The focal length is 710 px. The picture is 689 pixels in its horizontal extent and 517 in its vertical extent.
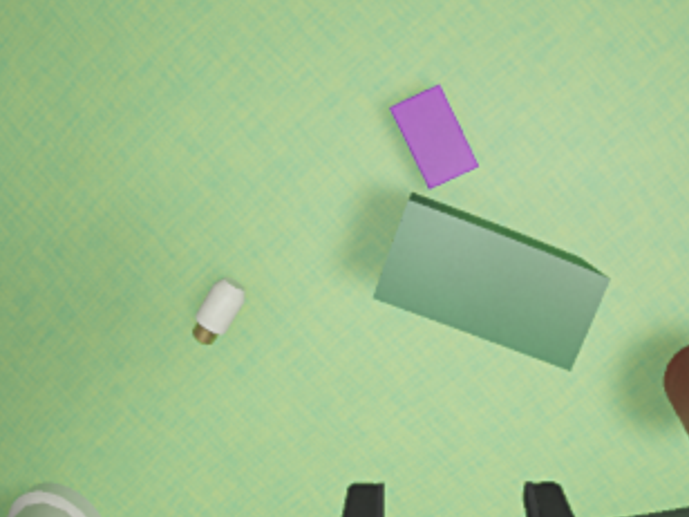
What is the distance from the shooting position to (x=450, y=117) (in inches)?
16.85

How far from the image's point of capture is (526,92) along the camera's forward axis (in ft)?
1.460

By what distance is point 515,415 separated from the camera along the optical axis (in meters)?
0.478

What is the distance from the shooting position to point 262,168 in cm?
47.2

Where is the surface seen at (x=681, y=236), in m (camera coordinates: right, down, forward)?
(0.227, -0.020, 0.446)

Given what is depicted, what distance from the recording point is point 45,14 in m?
0.472

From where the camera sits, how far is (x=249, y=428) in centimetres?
50.2

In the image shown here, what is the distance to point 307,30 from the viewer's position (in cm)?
45.5

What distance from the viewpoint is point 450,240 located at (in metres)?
0.385
